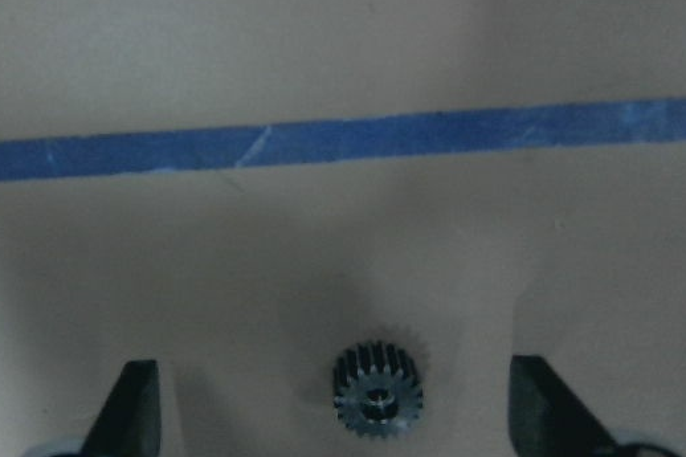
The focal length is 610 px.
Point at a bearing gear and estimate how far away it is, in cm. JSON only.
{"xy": [378, 391], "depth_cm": 15.3}
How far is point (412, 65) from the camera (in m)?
0.14
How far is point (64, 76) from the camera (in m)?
0.14
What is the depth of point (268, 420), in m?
0.16
